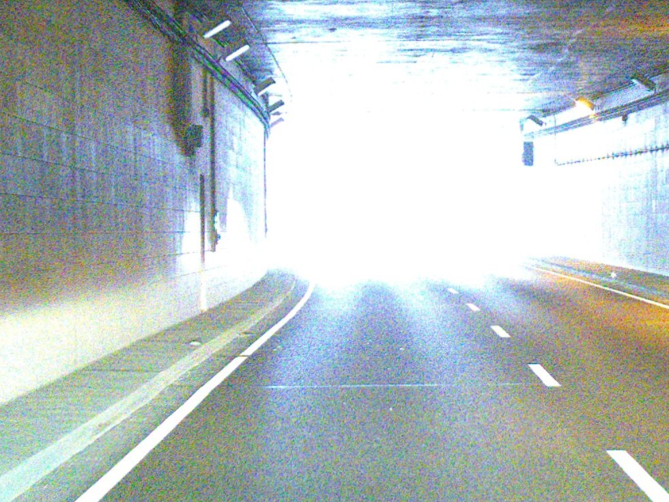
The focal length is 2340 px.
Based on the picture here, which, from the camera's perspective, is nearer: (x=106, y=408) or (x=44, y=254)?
(x=106, y=408)

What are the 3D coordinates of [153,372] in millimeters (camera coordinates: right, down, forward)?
(-1643, 1095, 21272)

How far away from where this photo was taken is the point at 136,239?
24.7 metres

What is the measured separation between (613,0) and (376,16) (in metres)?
4.82

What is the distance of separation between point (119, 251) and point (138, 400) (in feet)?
17.3

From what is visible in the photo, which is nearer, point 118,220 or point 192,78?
point 118,220

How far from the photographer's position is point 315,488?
43.7ft

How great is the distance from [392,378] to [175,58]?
7.92 meters

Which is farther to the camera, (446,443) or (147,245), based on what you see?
(147,245)

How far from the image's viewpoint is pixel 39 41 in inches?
726

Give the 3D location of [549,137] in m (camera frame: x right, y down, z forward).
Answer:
(7.25, -3.81, 78.96)

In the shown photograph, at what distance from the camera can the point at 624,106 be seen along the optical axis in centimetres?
6154

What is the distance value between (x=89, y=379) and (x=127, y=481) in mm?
6664

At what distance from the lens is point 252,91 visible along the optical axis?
1720 inches

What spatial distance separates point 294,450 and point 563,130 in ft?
200

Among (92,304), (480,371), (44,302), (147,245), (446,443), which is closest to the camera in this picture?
(446,443)

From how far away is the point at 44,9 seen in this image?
61.1ft

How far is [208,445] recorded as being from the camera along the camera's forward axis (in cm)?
1594

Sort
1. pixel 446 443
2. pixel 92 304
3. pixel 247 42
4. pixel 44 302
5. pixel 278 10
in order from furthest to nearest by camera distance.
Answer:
pixel 247 42, pixel 278 10, pixel 92 304, pixel 44 302, pixel 446 443

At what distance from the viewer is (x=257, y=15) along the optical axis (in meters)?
35.6

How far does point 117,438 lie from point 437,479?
11.1 ft

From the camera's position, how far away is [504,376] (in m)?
22.5

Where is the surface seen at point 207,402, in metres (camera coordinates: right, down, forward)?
(-1.06, 1.27, 19.67)
